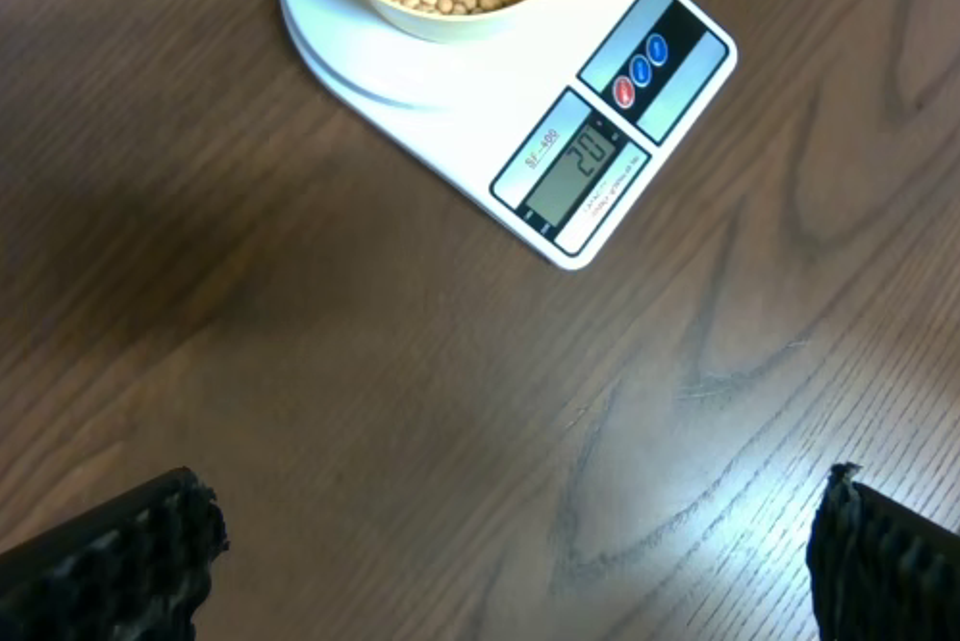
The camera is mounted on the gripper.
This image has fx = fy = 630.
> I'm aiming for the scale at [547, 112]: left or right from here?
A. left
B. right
B.
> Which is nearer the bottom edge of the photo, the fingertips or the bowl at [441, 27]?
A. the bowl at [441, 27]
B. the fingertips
B.
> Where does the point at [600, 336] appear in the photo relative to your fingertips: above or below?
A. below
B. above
B.
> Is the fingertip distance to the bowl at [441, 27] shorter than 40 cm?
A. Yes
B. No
A.
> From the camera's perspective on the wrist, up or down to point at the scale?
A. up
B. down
A.
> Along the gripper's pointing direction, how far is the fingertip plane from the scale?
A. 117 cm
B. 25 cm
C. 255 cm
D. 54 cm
B.
